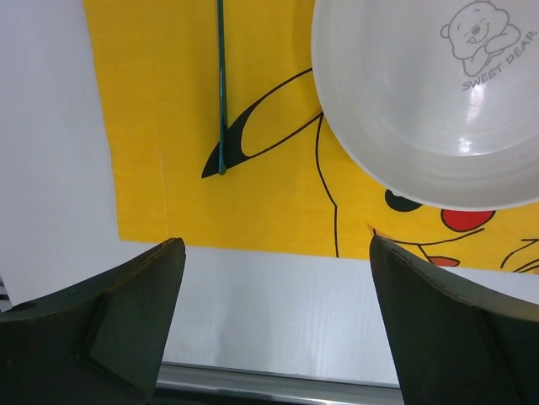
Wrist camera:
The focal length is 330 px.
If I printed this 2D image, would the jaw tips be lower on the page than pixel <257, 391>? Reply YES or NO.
NO
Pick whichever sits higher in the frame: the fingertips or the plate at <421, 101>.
The plate at <421, 101>
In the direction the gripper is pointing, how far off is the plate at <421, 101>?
Approx. 4.0 inches
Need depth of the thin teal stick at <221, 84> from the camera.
Approx. 8.8 inches
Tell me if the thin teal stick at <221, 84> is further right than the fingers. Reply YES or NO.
NO
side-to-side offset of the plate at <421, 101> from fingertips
Right 3.6 inches
